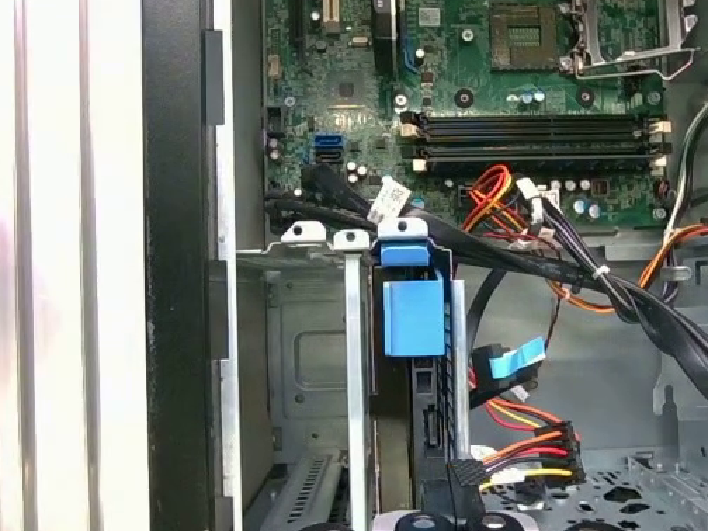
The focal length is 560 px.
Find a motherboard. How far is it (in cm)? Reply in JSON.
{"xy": [420, 62], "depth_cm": 33.4}
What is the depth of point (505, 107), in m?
0.340
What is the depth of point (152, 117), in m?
0.175
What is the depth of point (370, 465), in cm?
19.9
